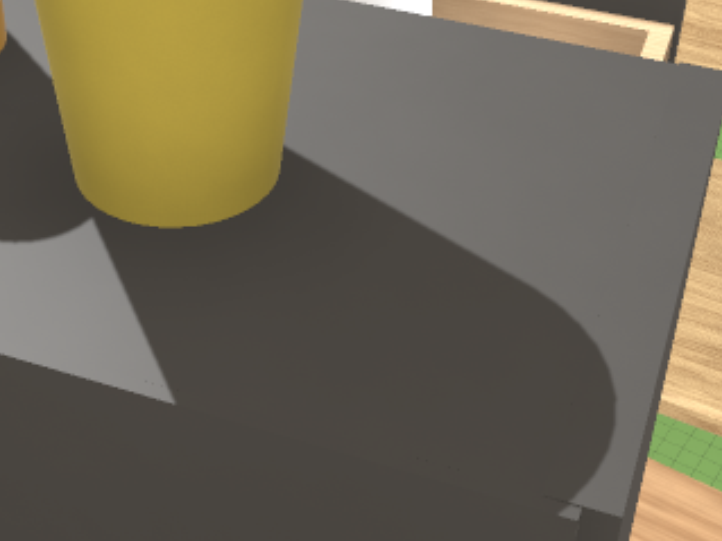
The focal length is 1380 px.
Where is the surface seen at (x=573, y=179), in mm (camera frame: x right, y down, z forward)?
(55, -23, 356)

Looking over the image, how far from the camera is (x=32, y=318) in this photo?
0.30m

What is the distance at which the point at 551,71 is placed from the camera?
1.307ft

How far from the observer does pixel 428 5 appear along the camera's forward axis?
0.49 metres

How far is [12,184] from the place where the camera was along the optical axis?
34.4cm

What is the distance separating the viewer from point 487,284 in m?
0.32

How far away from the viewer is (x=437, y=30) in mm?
415

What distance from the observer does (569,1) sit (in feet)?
1.70

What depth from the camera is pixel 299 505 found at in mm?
292

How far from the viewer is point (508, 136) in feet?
1.22

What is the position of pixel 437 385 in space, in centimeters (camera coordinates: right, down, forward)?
(1.6, 2.4, 29.4)
